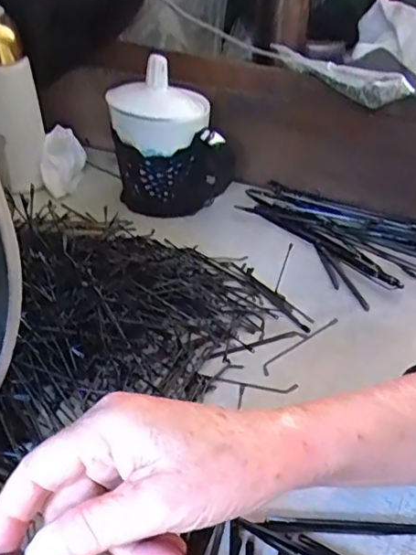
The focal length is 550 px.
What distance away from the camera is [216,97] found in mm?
623

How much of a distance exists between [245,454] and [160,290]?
220 millimetres

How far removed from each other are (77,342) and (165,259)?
13.3 centimetres

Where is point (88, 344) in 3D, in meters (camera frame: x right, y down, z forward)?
(-0.077, 0.044, 0.362)

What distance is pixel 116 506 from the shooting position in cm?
20.4

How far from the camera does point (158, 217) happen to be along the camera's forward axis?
0.555 m

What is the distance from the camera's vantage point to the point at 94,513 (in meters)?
0.205

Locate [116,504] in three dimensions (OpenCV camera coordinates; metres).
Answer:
(-0.035, 0.087, 0.205)

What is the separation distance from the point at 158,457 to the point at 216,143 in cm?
36.0

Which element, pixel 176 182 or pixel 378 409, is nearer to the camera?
pixel 378 409

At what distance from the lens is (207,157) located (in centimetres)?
52.0

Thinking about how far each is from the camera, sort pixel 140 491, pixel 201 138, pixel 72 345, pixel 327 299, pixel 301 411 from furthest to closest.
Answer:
pixel 201 138 → pixel 327 299 → pixel 72 345 → pixel 301 411 → pixel 140 491

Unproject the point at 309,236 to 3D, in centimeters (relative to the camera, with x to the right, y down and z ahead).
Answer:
(9.6, -3.8, 52.4)

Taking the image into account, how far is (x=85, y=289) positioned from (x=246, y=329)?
0.123 m

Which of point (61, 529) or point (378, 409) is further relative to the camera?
point (378, 409)

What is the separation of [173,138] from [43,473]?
36.0 cm

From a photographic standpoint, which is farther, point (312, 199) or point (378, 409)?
point (312, 199)

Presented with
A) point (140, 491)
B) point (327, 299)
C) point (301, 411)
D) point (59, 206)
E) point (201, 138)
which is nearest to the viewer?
point (140, 491)

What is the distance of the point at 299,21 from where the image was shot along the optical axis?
67.6 centimetres

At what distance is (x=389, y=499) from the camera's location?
29.2cm

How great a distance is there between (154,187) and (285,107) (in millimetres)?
152

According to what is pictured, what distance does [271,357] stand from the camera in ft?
1.283

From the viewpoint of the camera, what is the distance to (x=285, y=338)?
40.8 centimetres
